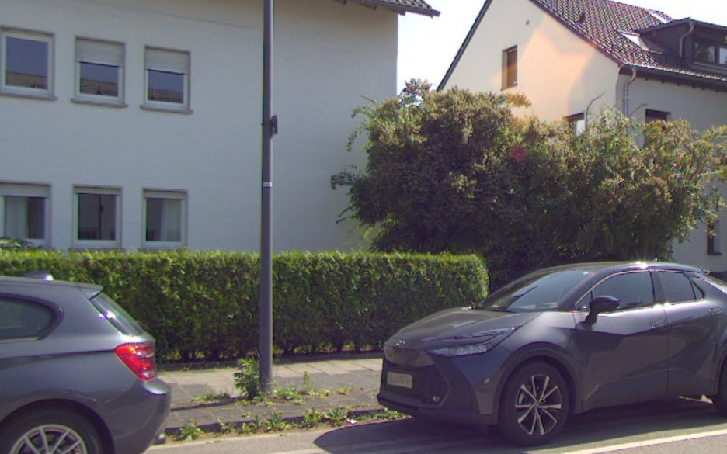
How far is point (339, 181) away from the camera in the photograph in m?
17.4

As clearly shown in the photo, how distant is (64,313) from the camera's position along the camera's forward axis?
5.08 metres

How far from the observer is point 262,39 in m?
8.21

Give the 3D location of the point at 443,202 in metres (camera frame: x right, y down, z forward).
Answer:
(1.48, -0.43, 13.99)

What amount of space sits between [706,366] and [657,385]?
33.7 inches

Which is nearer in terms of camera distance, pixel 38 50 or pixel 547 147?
pixel 547 147

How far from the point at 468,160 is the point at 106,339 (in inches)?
392

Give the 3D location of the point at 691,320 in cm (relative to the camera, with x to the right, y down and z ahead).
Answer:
(323, 88, 723)

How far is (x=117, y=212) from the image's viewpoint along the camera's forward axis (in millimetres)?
15546

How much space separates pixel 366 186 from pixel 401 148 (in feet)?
6.85

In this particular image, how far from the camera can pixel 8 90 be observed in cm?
1481

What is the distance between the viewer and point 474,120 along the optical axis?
1439 cm

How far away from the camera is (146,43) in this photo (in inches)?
627

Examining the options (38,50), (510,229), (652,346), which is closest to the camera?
(652,346)

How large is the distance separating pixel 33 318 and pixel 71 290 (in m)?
0.31

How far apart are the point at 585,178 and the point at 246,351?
28.5 ft

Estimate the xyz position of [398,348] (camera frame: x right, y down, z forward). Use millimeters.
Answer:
(316, 1004, 6574)

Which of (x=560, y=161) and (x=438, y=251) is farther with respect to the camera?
(x=560, y=161)

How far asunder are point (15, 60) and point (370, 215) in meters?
7.59

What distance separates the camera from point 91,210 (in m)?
17.8

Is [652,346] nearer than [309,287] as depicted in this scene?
Yes

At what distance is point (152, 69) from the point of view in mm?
17991

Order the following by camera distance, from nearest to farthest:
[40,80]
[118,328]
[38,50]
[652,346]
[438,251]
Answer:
[118,328], [652,346], [438,251], [40,80], [38,50]
